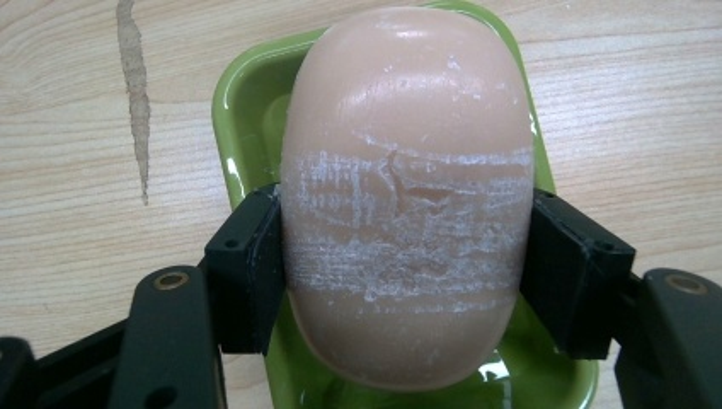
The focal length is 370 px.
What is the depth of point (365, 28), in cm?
7.4
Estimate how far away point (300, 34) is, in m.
0.113
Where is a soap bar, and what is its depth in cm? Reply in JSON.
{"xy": [407, 155], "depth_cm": 6.7}
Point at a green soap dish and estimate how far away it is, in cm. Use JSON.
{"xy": [530, 377], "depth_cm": 11.5}
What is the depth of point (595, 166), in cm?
14.1
